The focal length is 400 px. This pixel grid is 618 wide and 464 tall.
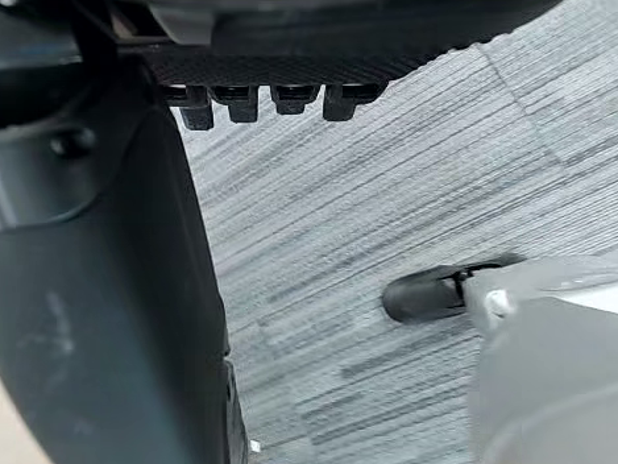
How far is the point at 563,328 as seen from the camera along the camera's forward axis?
0.199 meters

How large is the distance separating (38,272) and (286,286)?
0.591m

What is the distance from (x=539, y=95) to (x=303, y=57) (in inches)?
23.43

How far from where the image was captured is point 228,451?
8.5 cm

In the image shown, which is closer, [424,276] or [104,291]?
[104,291]

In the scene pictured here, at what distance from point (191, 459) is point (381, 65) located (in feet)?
0.254

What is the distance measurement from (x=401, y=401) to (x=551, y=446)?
484 millimetres

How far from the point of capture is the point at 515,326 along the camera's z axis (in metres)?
0.242

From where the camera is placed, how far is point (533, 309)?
0.865 feet

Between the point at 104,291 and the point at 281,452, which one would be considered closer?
the point at 104,291

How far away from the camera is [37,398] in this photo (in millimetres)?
59

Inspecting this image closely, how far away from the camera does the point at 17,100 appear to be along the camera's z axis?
4.5cm

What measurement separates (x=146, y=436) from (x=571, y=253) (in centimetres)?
58.3

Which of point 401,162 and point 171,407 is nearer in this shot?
point 171,407

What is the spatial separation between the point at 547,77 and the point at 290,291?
46.9 centimetres

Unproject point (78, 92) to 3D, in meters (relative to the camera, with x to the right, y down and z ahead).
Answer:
(-0.029, -0.017, 0.047)

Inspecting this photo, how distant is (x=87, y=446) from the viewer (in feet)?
0.212

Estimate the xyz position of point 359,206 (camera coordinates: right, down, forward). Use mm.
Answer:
(75, -40, 607)

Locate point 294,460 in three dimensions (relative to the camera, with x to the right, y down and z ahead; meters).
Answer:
(-0.024, 0.344, 0.623)

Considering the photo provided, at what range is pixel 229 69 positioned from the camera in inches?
2.66

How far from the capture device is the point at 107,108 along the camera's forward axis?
4.9 cm
